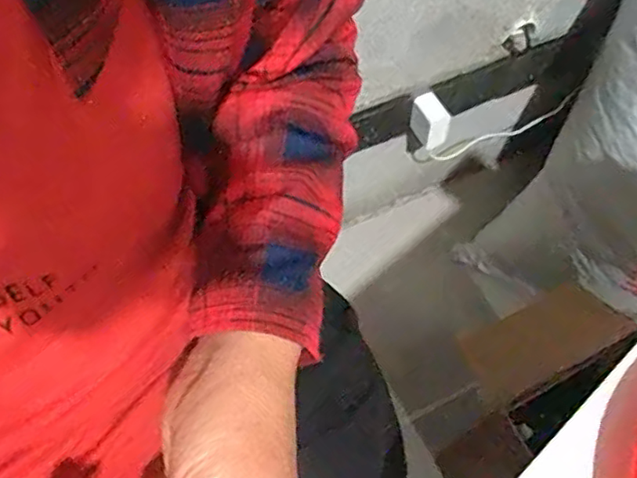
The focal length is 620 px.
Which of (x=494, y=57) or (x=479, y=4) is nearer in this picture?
(x=479, y=4)

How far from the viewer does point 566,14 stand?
2.446 ft

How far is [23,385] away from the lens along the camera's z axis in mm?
267

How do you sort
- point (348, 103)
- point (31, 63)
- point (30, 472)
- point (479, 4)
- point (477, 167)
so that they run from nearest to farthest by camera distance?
1. point (31, 63)
2. point (30, 472)
3. point (348, 103)
4. point (479, 4)
5. point (477, 167)

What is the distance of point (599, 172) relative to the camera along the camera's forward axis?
2.449ft

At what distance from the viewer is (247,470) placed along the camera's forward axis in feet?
0.75

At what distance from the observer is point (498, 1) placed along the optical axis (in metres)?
0.69

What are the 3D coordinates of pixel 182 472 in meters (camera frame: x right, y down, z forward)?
(-0.050, 0.086, 0.228)

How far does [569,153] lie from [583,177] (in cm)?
3.7

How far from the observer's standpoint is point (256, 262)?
0.28 m

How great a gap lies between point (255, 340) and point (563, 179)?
651mm

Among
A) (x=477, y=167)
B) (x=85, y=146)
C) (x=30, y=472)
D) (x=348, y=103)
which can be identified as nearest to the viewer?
(x=85, y=146)

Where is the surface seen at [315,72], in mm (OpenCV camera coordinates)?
(-2, -92, 341)

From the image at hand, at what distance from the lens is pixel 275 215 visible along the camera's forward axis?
29.8cm

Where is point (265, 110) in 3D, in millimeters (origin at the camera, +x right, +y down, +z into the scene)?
(-28, -67, 324)

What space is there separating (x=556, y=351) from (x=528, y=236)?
16.2 centimetres

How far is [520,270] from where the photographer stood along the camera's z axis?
2.881 feet

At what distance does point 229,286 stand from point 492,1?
0.54 meters

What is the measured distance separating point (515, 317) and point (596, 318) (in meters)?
0.12

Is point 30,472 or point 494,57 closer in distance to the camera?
point 30,472

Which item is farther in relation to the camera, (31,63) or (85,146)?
(85,146)

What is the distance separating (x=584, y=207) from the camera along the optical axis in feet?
2.57

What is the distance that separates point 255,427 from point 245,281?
2.60 inches
